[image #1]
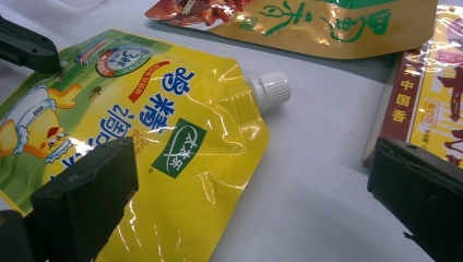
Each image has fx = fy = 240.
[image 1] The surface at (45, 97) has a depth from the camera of 16.3 cm.
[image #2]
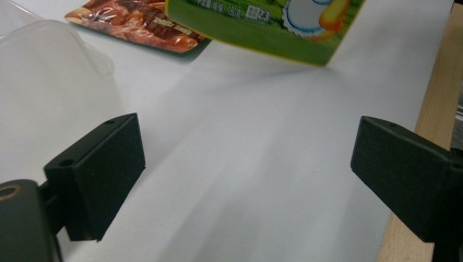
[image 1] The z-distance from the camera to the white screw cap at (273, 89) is 14.0 cm.
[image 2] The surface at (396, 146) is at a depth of 7.4 cm.
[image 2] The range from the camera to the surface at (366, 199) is 14.9 cm.
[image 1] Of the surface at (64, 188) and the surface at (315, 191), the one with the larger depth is the surface at (315, 191).
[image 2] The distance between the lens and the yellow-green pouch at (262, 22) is 18.9 cm.
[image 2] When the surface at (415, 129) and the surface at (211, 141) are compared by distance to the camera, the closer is the surface at (211, 141).
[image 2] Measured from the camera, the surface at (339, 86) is 21.0 cm away.
